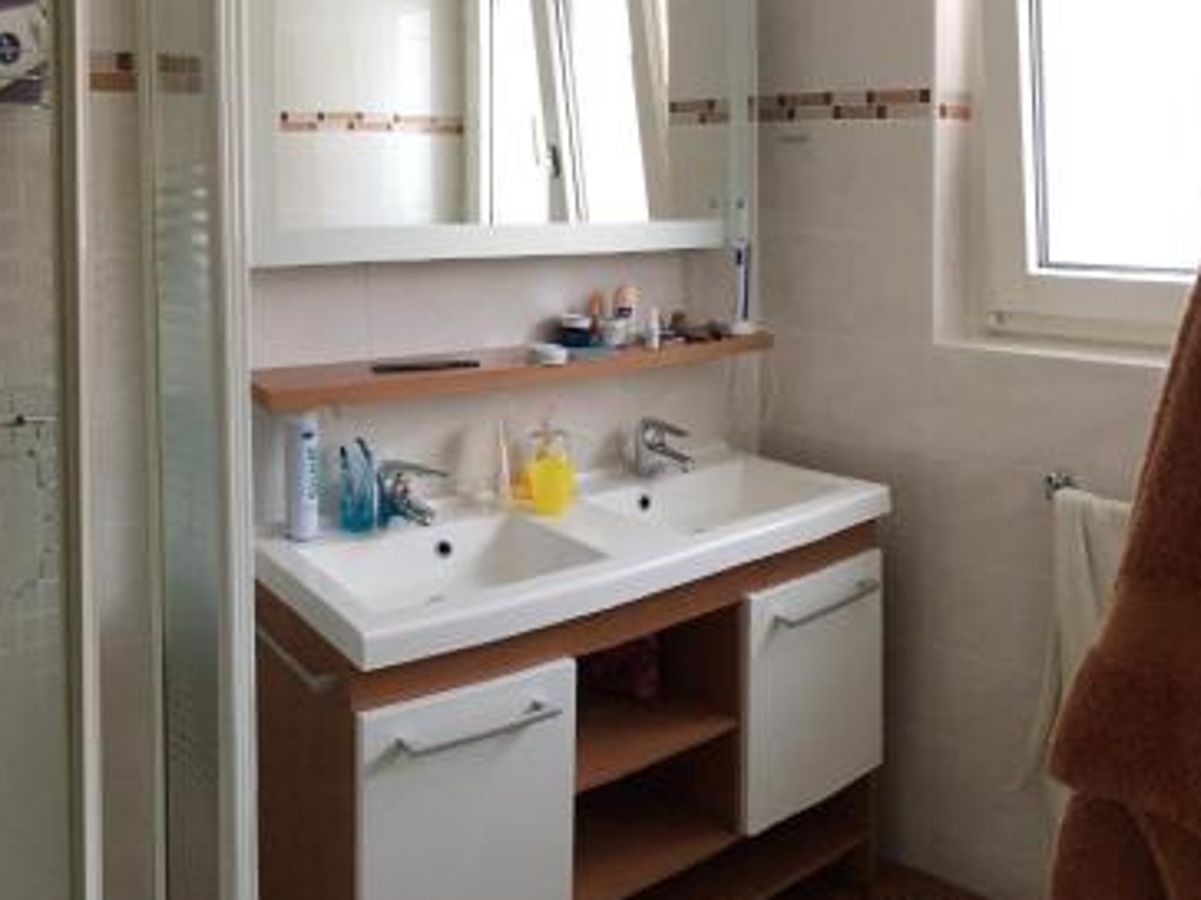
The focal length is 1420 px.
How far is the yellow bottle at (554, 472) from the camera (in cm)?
237.5
